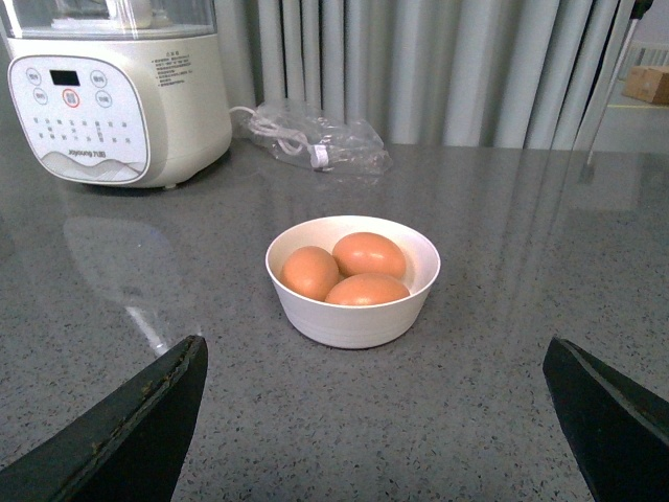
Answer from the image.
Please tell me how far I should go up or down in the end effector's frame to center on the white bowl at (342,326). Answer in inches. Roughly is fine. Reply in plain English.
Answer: The up/down move of the end effector in its own frame that lines it up with the white bowl at (342,326) is 4 in down.
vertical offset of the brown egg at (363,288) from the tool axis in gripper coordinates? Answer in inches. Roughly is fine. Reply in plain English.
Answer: In the gripper's own frame, the vertical correction needed to align with the brown egg at (363,288) is 3 in down.
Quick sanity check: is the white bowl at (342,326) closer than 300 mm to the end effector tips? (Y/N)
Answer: Y.
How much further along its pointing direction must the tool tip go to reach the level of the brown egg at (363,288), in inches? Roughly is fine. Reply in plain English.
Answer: The along-axis distance from the fingertips to the brown egg at (363,288) works out to 5 in.
